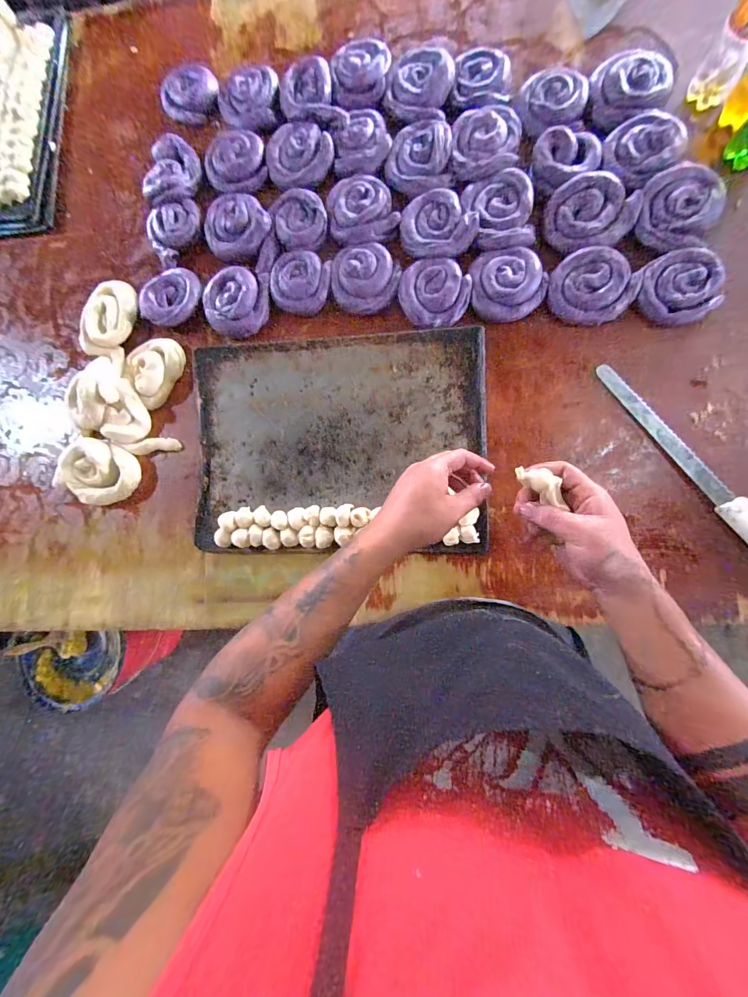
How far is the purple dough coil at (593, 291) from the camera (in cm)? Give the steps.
Edges: (548, 286), (639, 286)
Actual span ≈ 13.6 cm
Span in the image = 639 − 548 = 91 px
Focal length ≈ 380 px
Depth = focal length × actual span / span in the image = 380 × 13.6 / 91 = 56.8 cm
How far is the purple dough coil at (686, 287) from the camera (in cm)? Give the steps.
Edges: (636, 296), (723, 296)
Actual span ≈ 12.6 cm
Span in the image = 723 − 636 = 87 px
Depth = focal length × actual span / span in the image = 380 × 12.6 / 87 = 55.0 cm
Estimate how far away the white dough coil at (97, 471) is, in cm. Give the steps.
Edges: (60, 455), (134, 492)
Actual span ≈ 13.6 cm
Span in the image = √((134 − 60)² + (492 − 455)²) = 83 px
Depth = focal length × actual span / span in the image = 380 × 13.6 / 83 = 62.3 cm
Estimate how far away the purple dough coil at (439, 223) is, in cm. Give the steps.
Edges: (399, 224), (478, 224)
Actual span ≈ 12.3 cm
Span in the image = 478 − 399 = 79 px
Depth = focal length × actual span / span in the image = 380 × 12.3 / 79 = 59.2 cm
